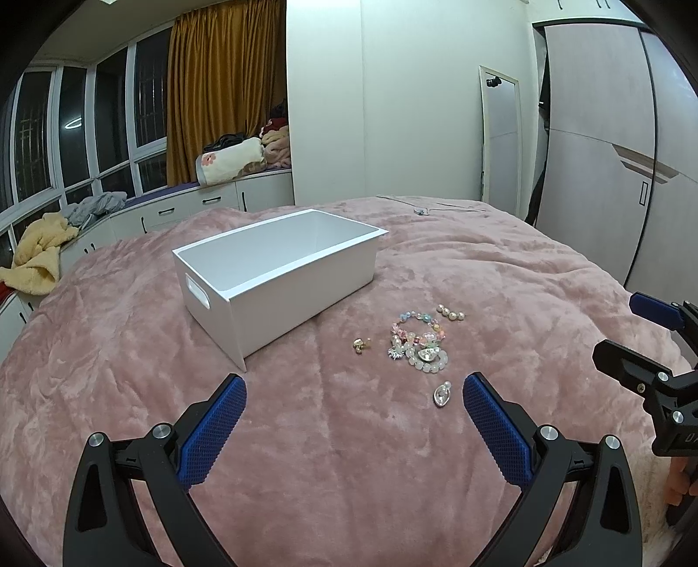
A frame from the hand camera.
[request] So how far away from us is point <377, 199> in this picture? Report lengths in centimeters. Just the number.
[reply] 88.5
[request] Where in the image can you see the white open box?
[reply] <279, 273>
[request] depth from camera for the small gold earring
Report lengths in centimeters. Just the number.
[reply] 34.0
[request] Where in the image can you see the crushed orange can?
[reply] Crushed orange can not found
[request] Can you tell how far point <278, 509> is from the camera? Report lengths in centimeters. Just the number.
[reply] 17.0
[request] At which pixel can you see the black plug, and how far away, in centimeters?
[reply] Can't see any black plug
